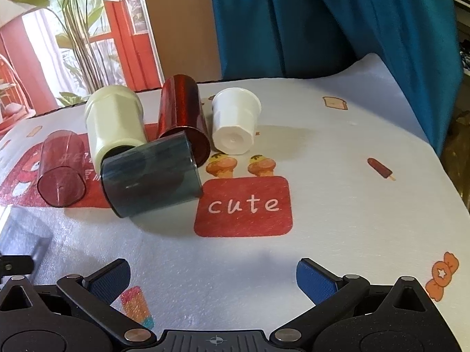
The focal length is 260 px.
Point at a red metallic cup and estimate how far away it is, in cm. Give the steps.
Position in the image: (180, 110)
Edges: (157, 127), (203, 117)
Apparent size = √((203 - 157)² + (127 - 117)²) = 47 px
Real size ≈ 5.6 cm
Depth = focal length × real size / apparent size = 260 × 5.6 / 47 = 31.0 cm
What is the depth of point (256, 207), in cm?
24.5
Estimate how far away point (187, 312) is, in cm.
18.6
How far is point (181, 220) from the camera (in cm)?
24.8
